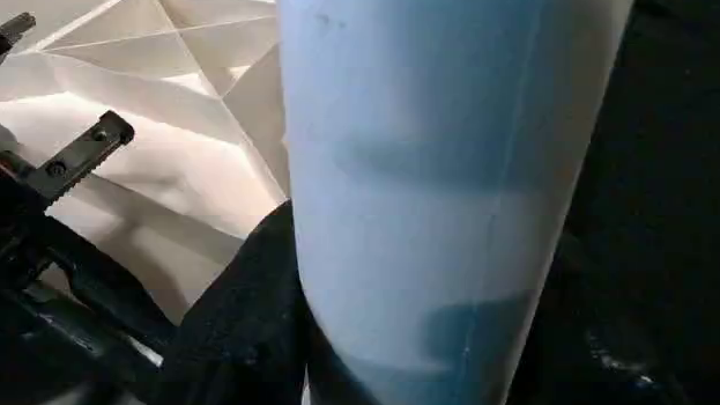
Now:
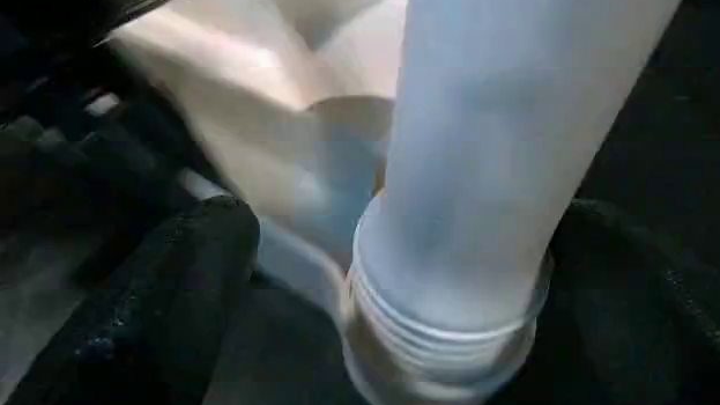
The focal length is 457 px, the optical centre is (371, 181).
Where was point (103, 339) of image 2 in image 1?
on the gripper
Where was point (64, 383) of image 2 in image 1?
on the gripper
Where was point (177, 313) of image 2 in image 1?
on the gripper
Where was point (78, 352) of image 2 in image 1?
on the gripper
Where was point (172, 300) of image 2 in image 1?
on the gripper
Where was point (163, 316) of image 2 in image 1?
on the gripper
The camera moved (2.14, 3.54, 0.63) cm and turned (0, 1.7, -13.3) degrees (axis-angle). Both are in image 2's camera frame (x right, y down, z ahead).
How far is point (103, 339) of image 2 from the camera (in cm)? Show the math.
In image 1: it moves with the camera, so can't triangulate
Estimated depth ≈ 5.5 cm
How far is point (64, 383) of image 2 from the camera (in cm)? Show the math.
In image 1: it moves with the camera, so can't triangulate
Estimated depth ≈ 5.0 cm
